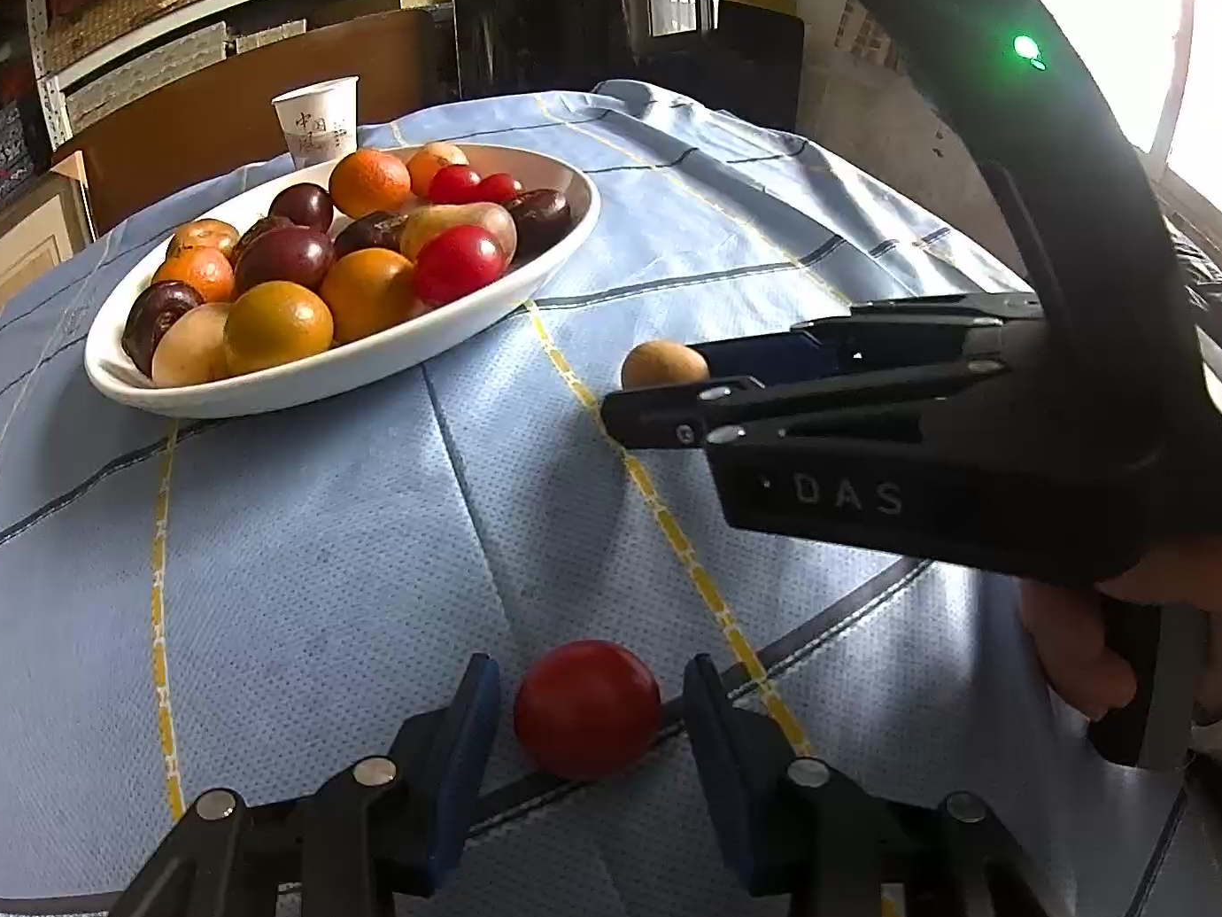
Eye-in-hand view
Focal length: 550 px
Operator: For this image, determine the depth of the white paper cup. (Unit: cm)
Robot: 28.6 centimeters.
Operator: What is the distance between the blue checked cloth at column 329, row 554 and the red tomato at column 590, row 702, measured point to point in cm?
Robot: 8.9 centimeters.
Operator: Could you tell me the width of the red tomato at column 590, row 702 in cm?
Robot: 3.0 centimeters.
